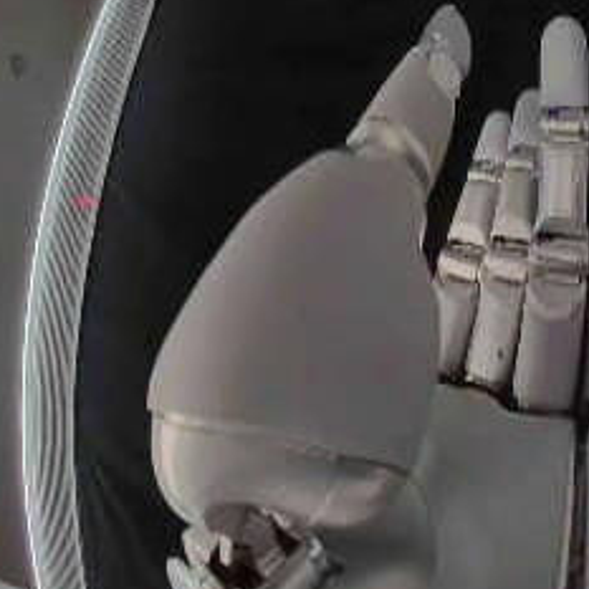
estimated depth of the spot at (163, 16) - 52.9 inches
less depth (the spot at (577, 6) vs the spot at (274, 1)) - The spot at (577, 6)
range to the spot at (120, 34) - 54.9 inches
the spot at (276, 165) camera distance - 33.0 inches
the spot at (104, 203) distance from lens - 53.1 inches
